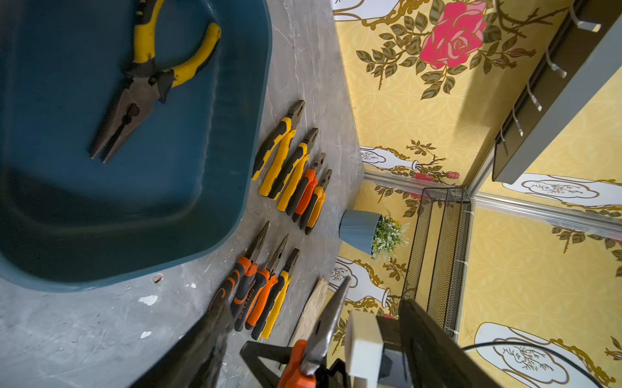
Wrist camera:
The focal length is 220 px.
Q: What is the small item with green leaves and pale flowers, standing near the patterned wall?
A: A potted plant
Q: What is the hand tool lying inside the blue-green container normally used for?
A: It is used for gripping, bending or cutting things such as wire.
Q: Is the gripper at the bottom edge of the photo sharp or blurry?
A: Blurry
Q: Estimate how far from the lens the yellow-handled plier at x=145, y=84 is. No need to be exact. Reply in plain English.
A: About 0.18 m from the camera.
